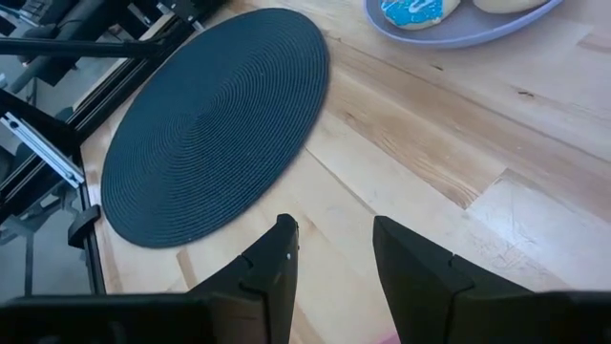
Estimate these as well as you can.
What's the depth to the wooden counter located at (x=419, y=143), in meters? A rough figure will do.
The wooden counter located at (x=419, y=143) sits 0.26 meters from the camera.
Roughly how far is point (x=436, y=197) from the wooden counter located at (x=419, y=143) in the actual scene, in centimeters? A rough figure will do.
As the crow flies, point (x=436, y=197) to the wooden counter located at (x=419, y=143) is 5 centimeters.
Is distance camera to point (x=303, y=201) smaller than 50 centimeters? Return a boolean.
true
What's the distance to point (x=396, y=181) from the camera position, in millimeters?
The camera sees point (x=396, y=181) at a depth of 249 millimeters.
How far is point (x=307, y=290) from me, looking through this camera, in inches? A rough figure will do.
The camera sees point (x=307, y=290) at a depth of 9 inches.
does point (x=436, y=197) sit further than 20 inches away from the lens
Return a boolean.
false
